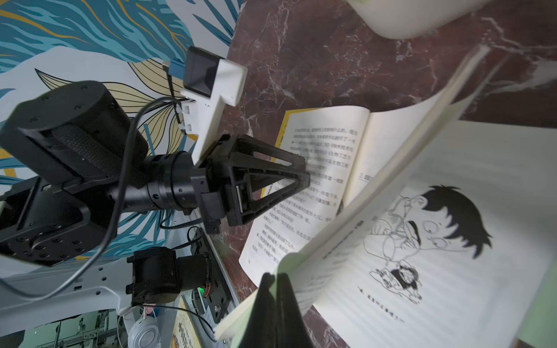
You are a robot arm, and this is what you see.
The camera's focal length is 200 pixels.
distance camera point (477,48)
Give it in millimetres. 157 millimetres.
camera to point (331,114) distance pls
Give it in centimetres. 22.4 centimetres.
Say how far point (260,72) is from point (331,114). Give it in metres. 0.222 metres.
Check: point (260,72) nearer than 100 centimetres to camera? Yes.
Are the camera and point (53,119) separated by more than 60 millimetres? Yes.
